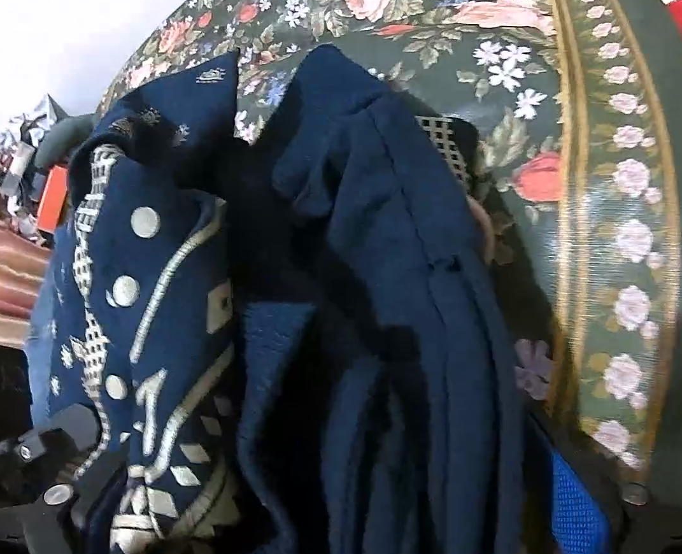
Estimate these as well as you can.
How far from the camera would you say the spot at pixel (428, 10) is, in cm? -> 17.3 centimeters
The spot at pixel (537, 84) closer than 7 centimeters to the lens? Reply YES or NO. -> NO
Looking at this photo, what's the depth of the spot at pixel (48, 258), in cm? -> 154.7 centimeters
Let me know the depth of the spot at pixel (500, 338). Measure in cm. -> 8.6 centimeters
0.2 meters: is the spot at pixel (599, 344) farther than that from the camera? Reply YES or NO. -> NO
